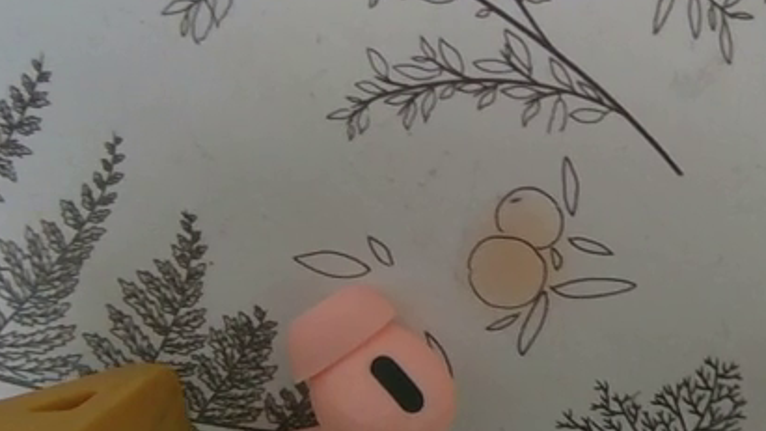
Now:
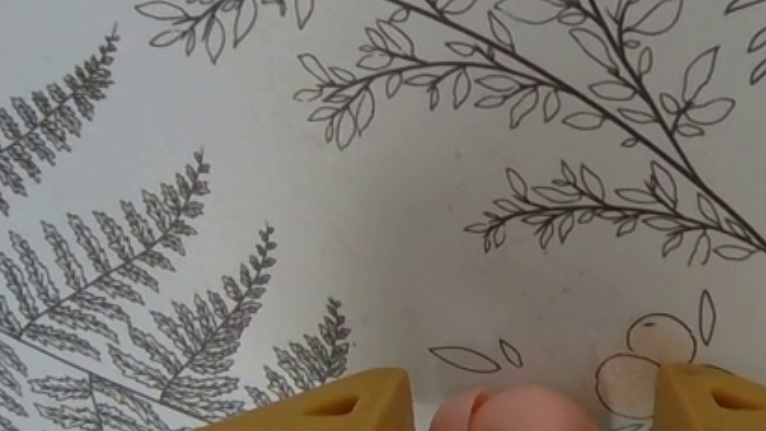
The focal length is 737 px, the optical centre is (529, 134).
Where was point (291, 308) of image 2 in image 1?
[140, 230]
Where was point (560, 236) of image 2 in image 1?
[423, 114]
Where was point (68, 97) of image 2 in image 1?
out of view
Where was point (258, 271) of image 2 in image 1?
[102, 190]
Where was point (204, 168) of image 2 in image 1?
[43, 77]
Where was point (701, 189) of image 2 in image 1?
[553, 54]
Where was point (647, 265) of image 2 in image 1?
[509, 137]
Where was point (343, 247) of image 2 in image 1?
[199, 151]
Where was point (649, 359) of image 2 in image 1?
[519, 238]
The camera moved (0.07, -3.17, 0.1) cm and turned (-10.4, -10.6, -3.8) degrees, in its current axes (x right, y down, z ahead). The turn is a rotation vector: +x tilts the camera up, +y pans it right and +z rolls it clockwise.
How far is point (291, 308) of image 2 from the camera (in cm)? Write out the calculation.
Same point in image 1: (140, 230)
Lens distortion: small
Corrected for the turn = (140, 230) rotated by (10.4, 10.6, 3.8) degrees = (301, 74)
Parallax in y = 74 - 308 = -234 px
Pixels from centre = 74 - 134 = -60 px
Depth = (focal length * move down - pixels from centre * move ahead) / parallax = (737 * (-3.17) - (-60) * 0.1) / (-234) = (-2336.29 - (-6)) / (-234) = -2330.29 / (-234) = 10.0 cm
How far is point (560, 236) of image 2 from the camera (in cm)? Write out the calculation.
Same point in image 1: (423, 114)
Lens distortion: small
Corrected for the turn = (423, 114) rotated by (10.4, 10.6, 3.8) degrees = (566, -24)
Parallax in y = -24 - 236 = -260 px
Pixels from centre = -24 - 134 = -158 px
Depth = (focal length * move down - pixels from centre * move ahead) / parallax = (737 * (-3.17) - (-158) * 0.1) / (-260) = (-2336.29 - (-15.8)) / (-260) = -2320.49 / (-260) = 8.9 cm
